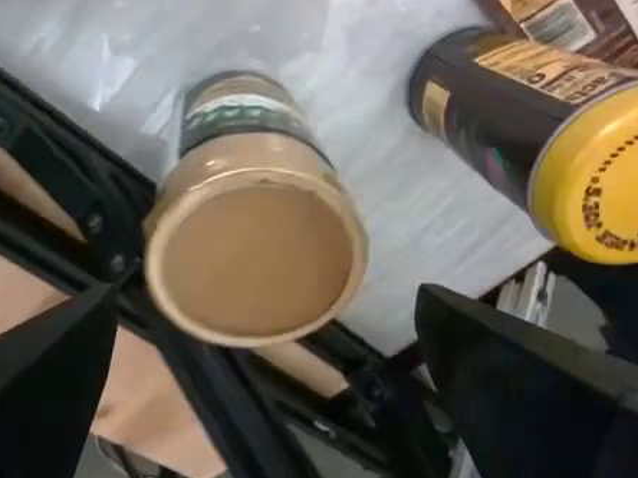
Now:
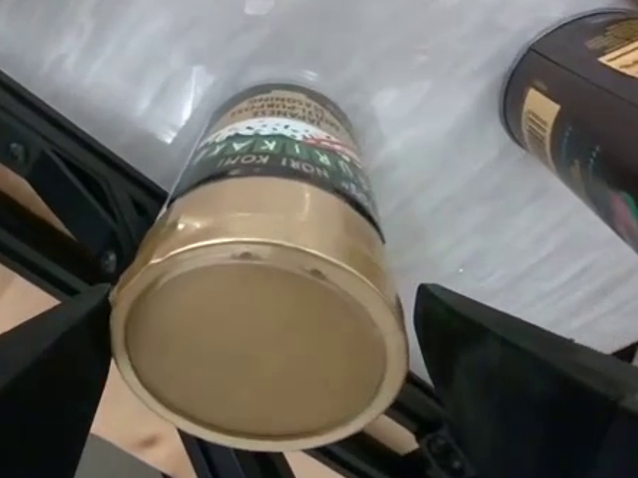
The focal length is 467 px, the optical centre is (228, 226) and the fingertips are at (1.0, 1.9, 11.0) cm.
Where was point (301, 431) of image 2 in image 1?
[284, 327]
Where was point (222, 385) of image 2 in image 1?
[232, 292]
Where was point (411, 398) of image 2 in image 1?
[338, 341]
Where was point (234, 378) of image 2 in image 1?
[242, 285]
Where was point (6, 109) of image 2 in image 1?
out of view
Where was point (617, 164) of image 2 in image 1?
[488, 129]
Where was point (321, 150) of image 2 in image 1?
[290, 118]
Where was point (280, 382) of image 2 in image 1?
[274, 285]
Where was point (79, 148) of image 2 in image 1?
[58, 127]
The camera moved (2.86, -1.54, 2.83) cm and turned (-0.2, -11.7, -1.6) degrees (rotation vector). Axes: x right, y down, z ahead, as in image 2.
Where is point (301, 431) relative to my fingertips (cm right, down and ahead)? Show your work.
Same point in image 1: (284, 327)
Lens distortion: small
Corrected for the turn = (284, 327) rotated by (0.2, 11.7, 1.6) degrees = (381, 333)
Shift in y = 333 - 431 = -98 px
Pixels from centre = 333 - 226 = 107 px
Depth = (focal length * move down - pixels from centre * move ahead) / shift = (467 * (-1.54) - 107 * 2.83) / (-98) = (-719.18 - 302.81) / (-98) = -1021.99 / (-98) = 10.4 cm
Right of the camera = (x - centre x) * depth / focal length = (301 - 228) * 10.4 / 467 = 1.6 cm
Down from the camera = (y - centre y) * depth / focal length = (431 - 226) * 10.4 / 467 = 4.6 cm
Offset = (right, down, depth) - fingertips = (1.6, 4.6, 10.4) - (1.0, 1.9, 11.0) = (0.6, 2.7, -0.6) cm
Between the fingers? no
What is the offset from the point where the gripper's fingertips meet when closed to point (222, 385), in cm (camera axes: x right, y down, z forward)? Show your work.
Same point in image 1: (232, 292)
Lens distortion: small
Corrected for the turn = (232, 292) rotated by (0.2, 11.7, 1.6) degrees = (327, 293)
Shift in x = 327 - 222 = 105 px
Pixels from centre = 327 - 228 = 99 px
Depth = (focal length * move right - pixels from centre * move ahead) / shift = (467 * 2.86 - 99 * 2.83) / 105 = (1335.62 - 280.17) / 105 = 1055.45 / 105 = 10.1 cm
Right of the camera = (x - centre x) * depth / focal length = (222 - 228) * 10.1 / 467 = -0.1 cm
Down from the camera = (y - centre y) * depth / focal length = (385 - 226) * 10.1 / 467 = 3.4 cm
Offset = (right, down, depth) - fingertips = (-0.1, 3.4, 10.1) - (1.0, 1.9, 11.0) = (-1.1, 1.5, -0.9) cm
Between the fingers? maybe
